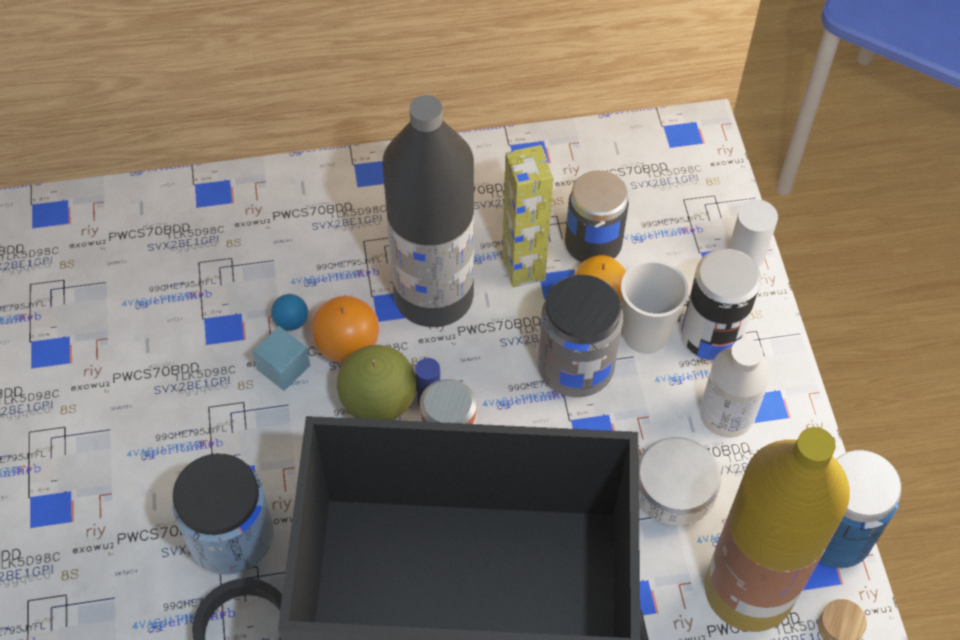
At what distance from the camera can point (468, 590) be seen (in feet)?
4.44

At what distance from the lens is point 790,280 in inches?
99.46

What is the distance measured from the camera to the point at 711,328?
1.44 meters

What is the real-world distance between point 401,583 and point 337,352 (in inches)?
9.84

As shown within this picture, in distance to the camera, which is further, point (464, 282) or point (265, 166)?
point (265, 166)

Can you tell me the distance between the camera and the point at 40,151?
1.57 meters

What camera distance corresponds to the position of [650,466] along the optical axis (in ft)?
4.56

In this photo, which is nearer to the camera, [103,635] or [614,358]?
[103,635]

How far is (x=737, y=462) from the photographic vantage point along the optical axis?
143.0cm

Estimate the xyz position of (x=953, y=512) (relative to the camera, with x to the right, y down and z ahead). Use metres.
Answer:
(0.774, 0.314, 2.289)

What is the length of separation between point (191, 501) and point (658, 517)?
0.45 meters

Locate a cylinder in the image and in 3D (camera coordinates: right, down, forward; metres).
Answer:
(754, 229), at (0.292, -0.096, 1.491)

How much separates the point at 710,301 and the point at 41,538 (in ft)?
2.31

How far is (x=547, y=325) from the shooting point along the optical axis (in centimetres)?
139.3

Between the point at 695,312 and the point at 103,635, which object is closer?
the point at 103,635

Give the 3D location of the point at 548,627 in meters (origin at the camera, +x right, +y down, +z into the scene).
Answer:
(0.065, 0.293, 1.335)

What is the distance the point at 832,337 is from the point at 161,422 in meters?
1.39

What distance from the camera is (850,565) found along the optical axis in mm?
1360
